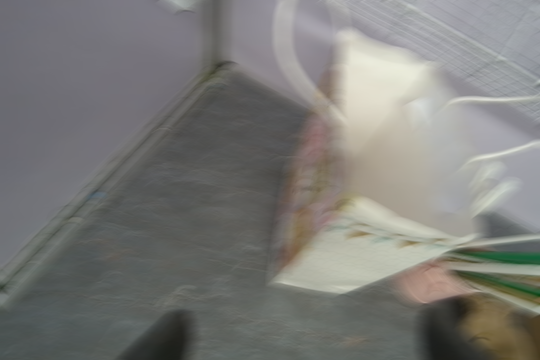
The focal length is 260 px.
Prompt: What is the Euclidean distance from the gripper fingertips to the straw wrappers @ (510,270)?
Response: ~37.3 cm

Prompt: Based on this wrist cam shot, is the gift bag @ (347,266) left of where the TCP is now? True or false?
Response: false

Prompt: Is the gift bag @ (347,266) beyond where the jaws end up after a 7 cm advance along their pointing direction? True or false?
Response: true

